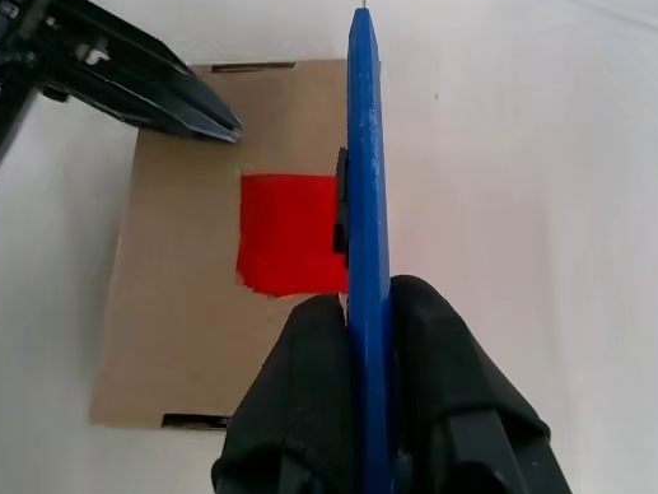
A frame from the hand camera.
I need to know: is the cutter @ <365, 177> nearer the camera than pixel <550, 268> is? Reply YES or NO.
YES

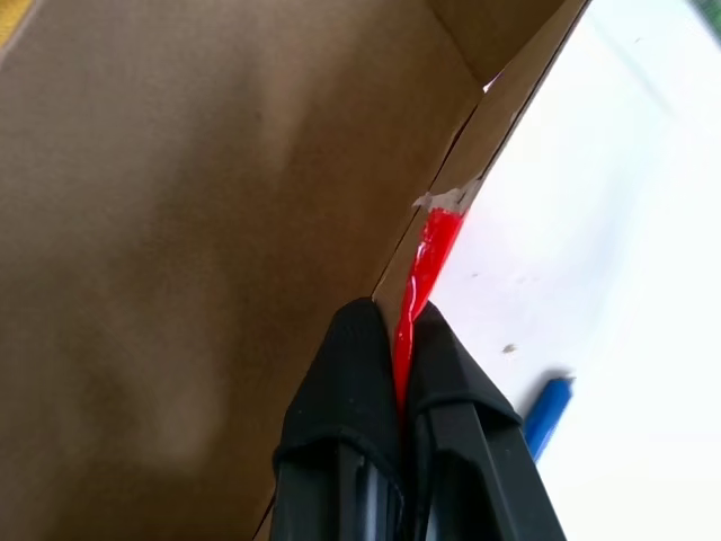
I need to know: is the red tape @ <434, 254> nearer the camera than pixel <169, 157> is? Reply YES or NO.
YES

